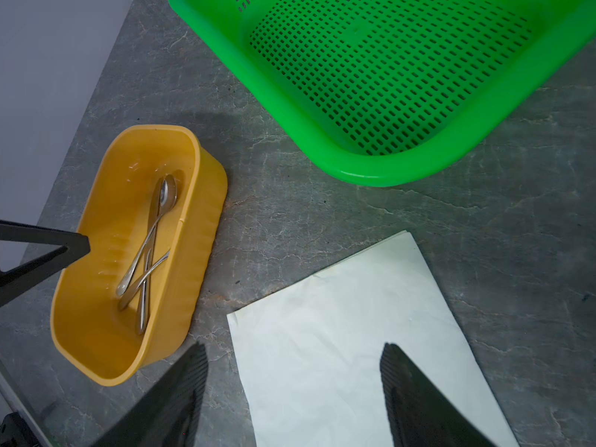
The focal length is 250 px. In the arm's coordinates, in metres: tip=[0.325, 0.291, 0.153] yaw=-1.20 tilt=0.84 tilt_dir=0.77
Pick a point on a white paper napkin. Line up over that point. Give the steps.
White paper napkin: at (310, 337)
Going straight down, the gripper lands at: (353, 321)
Gap right in the picture ≈ -0.040 m
Gap up in the picture ≈ -0.014 m
Picture right, in the arm's axes = (cos(yaw), sin(yaw)) = (cos(-1.20), sin(-1.20)) = (0.362, -0.932)
Picture up, in the arm's axes = (-sin(yaw), cos(yaw)) = (0.932, 0.362)
Move = gap right × picture right + gap up × picture up = -0.040 × (0.362, -0.932) + (-0.014) × (0.932, 0.362) = (-0.028, 0.032) m
Target = tip + move = (0.325, 0.291) + (-0.028, 0.032) = (0.297, 0.323) m
Distance to move = √((-0.028)² + 0.032²) = 0.043 m
Lined up to begin with (within 0.02 m)? 0.043 ≥ 0.02, so no
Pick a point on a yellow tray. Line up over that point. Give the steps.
Yellow tray: at (96, 339)
Going straight down, the gripper lands at: (353, 321)
Gap right in the picture ≈ -0.282 m
Gap up in the picture ≈ -0.024 m
Picture right, in the arm's axes = (cos(yaw), sin(yaw)) = (cos(-1.20), sin(-1.20)) = (0.362, -0.932)
Picture up, in the arm's axes = (-sin(yaw), cos(yaw)) = (0.932, 0.362)
Move = gap right × picture right + gap up × picture up = -0.282 × (0.362, -0.932) + (-0.024) × (0.932, 0.362) = (-0.124, 0.254) m
Target = tip + move = (0.325, 0.291) + (-0.124, 0.254) = (0.201, 0.545) m
Distance to move = √((-0.124)² + 0.254²) = 0.283 m
Lined up to begin with (within 0.02 m)? 0.283 ≥ 0.02, so no
